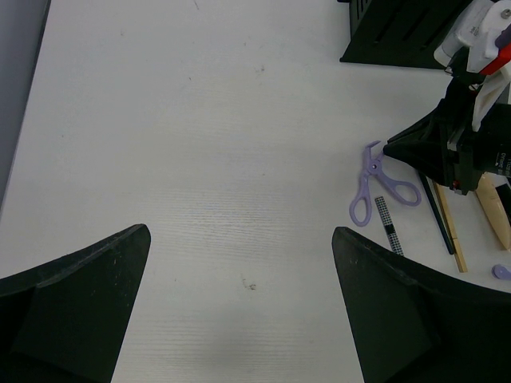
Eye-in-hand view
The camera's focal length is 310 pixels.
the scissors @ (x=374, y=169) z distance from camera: 38 cm
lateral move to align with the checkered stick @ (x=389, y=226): 17 cm to the right
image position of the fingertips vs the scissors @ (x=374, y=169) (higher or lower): Lower
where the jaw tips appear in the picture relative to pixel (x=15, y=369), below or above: Above
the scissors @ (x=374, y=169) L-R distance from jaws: 15 cm to the right
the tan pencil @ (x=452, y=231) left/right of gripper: Right
